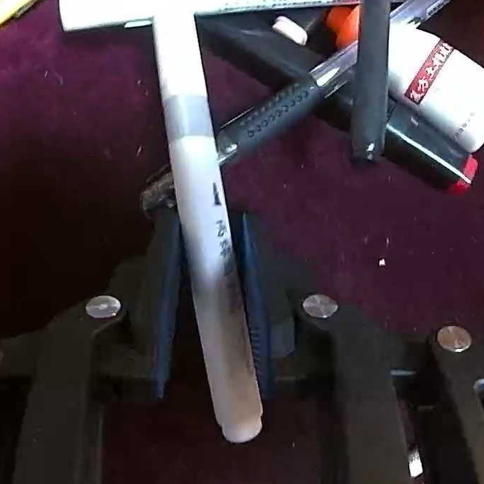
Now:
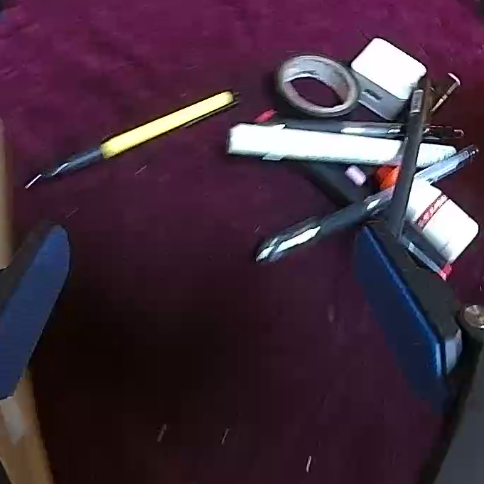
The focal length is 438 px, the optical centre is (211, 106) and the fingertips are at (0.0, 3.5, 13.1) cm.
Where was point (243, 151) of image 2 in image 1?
[91, 25]
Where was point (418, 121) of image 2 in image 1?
out of view
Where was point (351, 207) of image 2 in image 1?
[292, 90]
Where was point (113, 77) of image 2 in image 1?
out of view
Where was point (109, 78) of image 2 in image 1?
out of view
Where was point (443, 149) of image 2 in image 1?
out of view
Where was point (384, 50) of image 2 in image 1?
out of view
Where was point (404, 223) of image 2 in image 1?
[387, 98]
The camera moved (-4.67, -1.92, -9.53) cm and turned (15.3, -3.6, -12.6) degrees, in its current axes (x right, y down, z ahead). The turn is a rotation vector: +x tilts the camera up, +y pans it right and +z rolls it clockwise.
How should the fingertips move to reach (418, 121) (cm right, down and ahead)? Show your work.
Match in image 1: out of view, so can't triangulate
Estimated depth ≈ 24.4 cm
Right of the camera ≈ 12.5 cm
Down from the camera ≈ 1.0 cm
Offset = (right, down, depth) − fingertips = (12.5, 1.0, 24.4) − (0.0, 3.5, 13.1) = (12.5, -2.5, 11.3) cm
Between the fingers? no
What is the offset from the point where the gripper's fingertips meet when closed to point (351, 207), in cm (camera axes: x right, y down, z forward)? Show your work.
Match in image 1: (292, 90)
Lens distortion: too large to triangulate
Estimated depth ≈ 22.0 cm
Right of the camera ≈ 7.4 cm
Down from the camera ≈ 5.4 cm
Offset = (right, down, depth) − fingertips = (7.4, 5.4, 22.0) − (0.0, 3.5, 13.1) = (7.4, 1.9, 8.9) cm
Between the fingers? no
